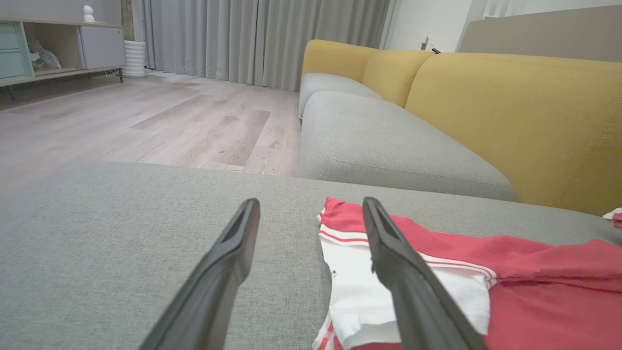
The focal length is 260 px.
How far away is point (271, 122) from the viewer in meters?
1.986

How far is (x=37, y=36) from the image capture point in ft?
5.808

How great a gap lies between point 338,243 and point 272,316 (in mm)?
90

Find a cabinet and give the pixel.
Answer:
(23,51)

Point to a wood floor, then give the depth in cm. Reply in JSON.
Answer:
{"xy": [129, 121], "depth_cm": 153.7}

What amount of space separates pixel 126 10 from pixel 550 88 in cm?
333.5

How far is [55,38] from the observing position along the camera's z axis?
179.6 centimetres

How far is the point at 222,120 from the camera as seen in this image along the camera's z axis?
1836 millimetres

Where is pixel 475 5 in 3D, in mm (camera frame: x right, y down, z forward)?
(969, -1002, 1516)

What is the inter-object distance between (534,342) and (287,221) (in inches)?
9.18

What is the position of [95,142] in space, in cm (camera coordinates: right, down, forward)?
(-103.2, -15.4, 120.6)

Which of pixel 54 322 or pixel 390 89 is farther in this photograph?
pixel 390 89

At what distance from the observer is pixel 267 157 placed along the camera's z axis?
1.377 metres

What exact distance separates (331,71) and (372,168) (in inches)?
91.14

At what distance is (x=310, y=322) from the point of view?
185 mm

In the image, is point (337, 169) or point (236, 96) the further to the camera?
point (236, 96)

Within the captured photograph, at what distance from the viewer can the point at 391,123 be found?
2.981ft

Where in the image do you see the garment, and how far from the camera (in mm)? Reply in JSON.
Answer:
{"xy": [526, 290], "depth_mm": 223}

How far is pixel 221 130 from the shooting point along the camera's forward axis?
5.406ft

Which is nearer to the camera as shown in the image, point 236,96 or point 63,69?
point 63,69
